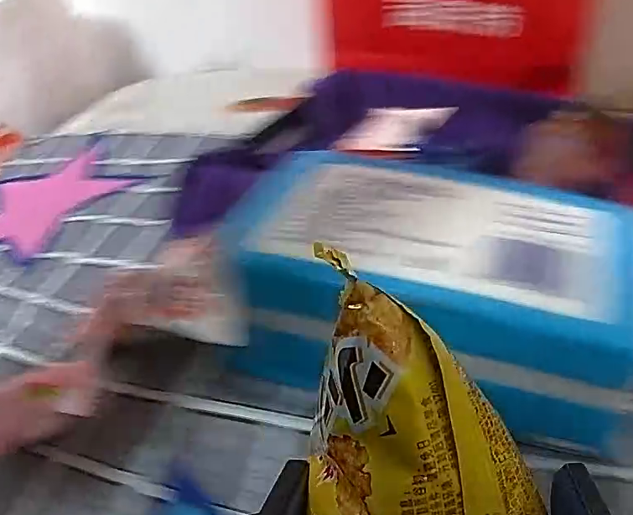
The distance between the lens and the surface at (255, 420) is 17.7 centimetres.
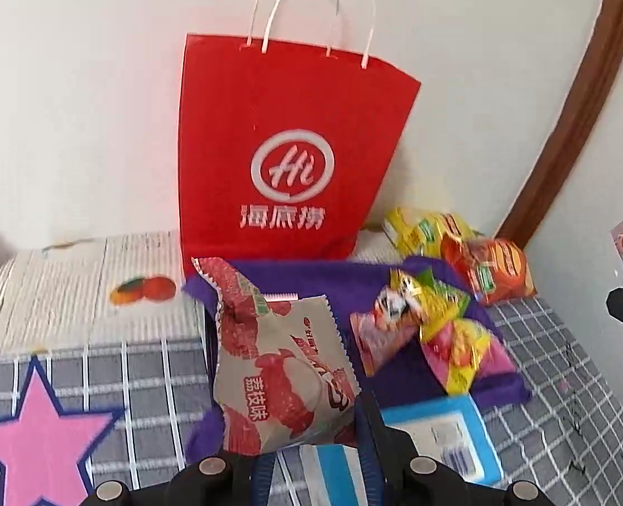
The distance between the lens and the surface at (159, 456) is 22.8 centimetres.
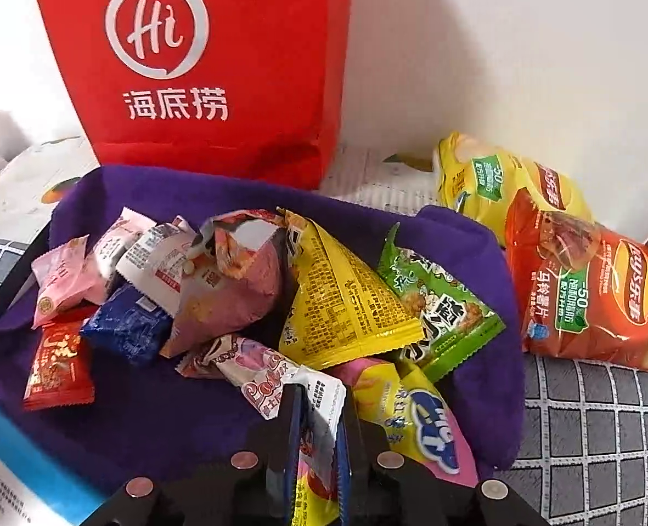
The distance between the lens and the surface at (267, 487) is 6.6 centimetres.
